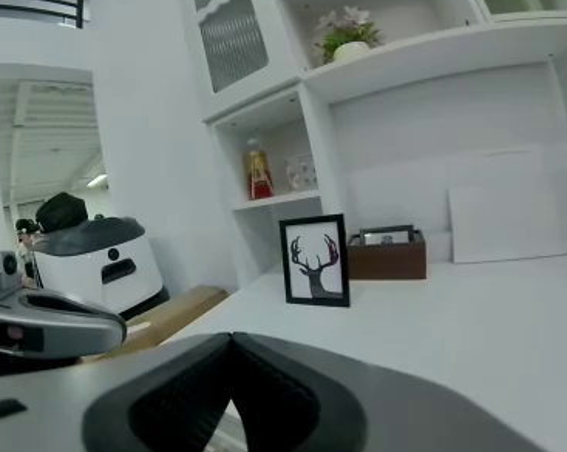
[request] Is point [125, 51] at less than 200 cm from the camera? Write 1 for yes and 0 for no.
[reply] 1
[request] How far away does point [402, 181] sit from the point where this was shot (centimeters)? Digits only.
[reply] 66.0
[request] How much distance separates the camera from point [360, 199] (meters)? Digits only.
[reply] 0.724
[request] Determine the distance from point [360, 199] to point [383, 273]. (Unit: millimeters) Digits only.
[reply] 241
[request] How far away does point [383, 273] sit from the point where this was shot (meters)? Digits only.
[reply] 0.595
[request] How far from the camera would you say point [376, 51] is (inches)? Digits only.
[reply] 15.6
